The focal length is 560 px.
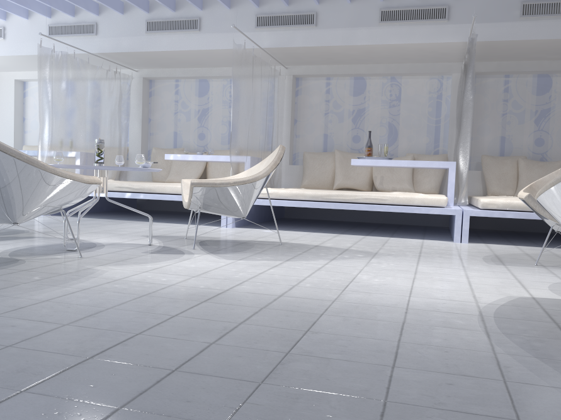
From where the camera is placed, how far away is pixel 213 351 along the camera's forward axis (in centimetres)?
156

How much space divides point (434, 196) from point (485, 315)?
305 cm

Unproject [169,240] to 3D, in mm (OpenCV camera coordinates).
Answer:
(-844, 233, 4235)

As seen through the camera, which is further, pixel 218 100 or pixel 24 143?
pixel 24 143

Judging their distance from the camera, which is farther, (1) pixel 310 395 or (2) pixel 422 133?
(2) pixel 422 133

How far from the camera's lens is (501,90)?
687 cm

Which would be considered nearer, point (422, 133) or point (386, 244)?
point (386, 244)

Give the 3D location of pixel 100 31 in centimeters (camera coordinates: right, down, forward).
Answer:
(-225, -223, 696)

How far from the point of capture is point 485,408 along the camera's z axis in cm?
124

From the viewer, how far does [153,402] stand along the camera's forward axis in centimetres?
119

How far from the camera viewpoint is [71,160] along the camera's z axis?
6660 mm

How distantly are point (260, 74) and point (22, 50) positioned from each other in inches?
132

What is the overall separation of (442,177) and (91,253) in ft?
15.3

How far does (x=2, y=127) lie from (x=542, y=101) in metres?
7.69

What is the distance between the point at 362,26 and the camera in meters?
6.10

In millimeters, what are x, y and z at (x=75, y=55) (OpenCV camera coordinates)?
(-2644, -1997, 7192)

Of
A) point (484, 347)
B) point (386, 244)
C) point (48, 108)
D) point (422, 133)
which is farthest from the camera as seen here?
point (422, 133)

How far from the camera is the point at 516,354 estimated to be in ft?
5.42

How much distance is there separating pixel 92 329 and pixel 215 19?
5.49 m

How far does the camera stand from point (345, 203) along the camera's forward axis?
206 inches

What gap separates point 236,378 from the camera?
1.36 m

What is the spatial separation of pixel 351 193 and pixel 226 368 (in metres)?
3.92

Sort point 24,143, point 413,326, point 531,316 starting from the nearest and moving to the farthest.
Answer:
point 413,326 < point 531,316 < point 24,143
